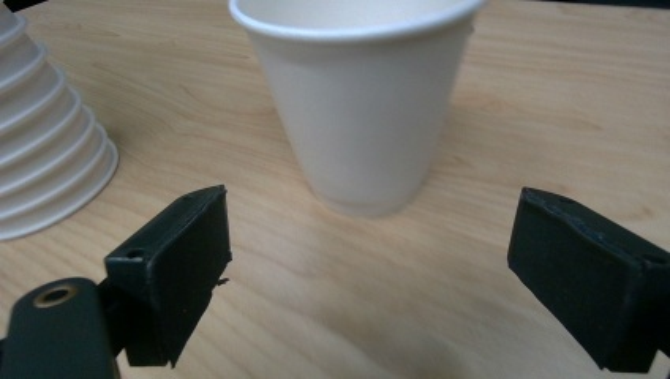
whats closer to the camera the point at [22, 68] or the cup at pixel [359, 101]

The cup at pixel [359, 101]

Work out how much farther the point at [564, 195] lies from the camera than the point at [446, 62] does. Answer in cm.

Around 4.8 cm

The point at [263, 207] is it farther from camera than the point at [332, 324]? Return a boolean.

True

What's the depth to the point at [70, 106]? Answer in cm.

Around 17.7 cm

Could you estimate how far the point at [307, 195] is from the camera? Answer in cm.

Around 18.1 cm

